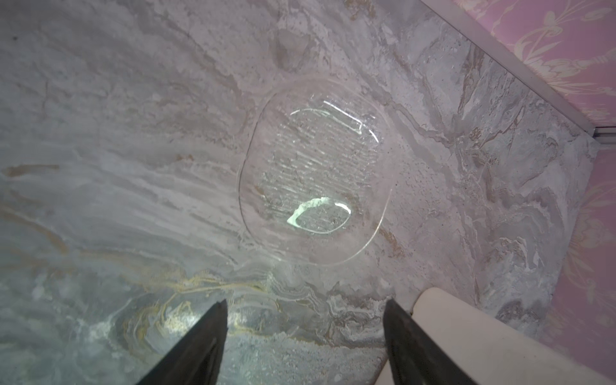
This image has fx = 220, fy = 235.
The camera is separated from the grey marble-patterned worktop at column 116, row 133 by 13.8cm.
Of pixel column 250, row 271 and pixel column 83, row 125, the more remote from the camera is pixel column 250, row 271.
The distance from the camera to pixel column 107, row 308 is 15.1cm.
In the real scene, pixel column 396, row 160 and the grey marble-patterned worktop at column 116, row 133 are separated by 24.1cm, point to point.
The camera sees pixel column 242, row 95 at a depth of 16.4cm.
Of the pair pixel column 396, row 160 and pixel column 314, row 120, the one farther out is pixel column 396, row 160.
